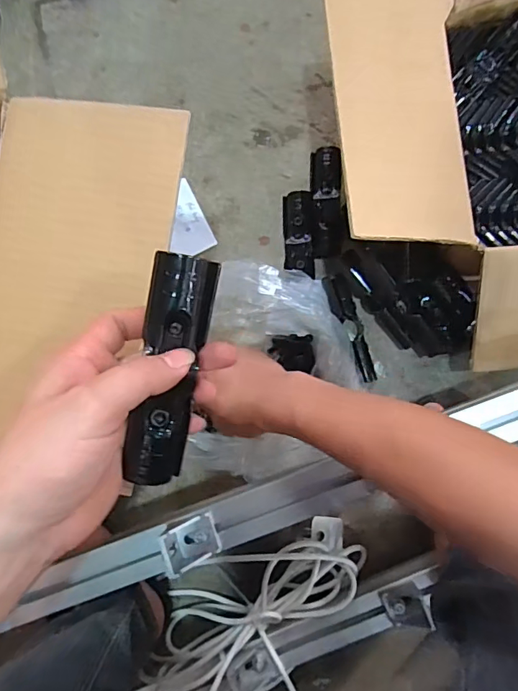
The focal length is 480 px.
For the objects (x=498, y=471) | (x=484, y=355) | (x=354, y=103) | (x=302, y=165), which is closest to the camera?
(x=498, y=471)

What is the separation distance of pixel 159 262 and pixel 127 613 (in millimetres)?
333

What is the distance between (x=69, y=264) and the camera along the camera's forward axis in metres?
0.329

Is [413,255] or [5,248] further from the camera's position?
[413,255]

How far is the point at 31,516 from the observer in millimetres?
205

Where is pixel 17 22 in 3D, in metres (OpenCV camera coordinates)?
(-0.317, -0.424, 0.631)

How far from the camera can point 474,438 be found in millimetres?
291

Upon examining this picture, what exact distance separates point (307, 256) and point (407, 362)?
17.5 centimetres

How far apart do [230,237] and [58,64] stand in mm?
330

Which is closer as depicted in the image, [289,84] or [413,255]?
[413,255]

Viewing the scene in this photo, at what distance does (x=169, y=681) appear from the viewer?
51.6cm

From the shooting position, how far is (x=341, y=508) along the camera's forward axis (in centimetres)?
57.3

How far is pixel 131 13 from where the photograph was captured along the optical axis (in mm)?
631

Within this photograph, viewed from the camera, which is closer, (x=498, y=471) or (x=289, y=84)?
(x=498, y=471)

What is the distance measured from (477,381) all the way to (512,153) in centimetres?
25.3

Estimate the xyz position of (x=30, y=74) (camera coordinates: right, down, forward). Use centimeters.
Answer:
(-30.1, -35.6, 63.2)

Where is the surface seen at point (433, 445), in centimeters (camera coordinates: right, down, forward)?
(10.8, 6.2, 29.8)

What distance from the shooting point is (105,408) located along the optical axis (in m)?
0.214

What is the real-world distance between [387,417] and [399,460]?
3.3cm

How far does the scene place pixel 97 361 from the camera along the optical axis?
25.0 centimetres

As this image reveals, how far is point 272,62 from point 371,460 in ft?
1.771

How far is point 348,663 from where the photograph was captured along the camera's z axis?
551 millimetres

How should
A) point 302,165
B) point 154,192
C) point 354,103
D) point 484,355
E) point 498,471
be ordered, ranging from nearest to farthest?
point 498,471 → point 154,192 → point 354,103 → point 484,355 → point 302,165
